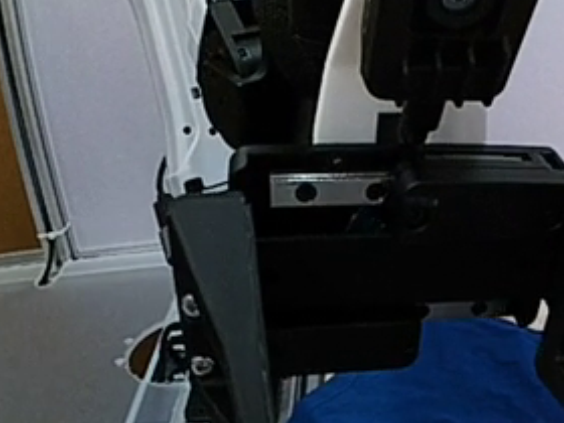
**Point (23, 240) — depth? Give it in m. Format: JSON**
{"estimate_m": 1.370}

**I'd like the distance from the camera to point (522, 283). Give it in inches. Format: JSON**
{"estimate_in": 7.7}

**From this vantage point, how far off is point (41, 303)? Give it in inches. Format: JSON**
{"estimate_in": 26.9}

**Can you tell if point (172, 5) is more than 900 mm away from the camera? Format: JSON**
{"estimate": false}

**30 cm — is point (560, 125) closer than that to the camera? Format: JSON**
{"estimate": false}

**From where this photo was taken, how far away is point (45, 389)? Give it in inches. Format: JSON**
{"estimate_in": 21.3}

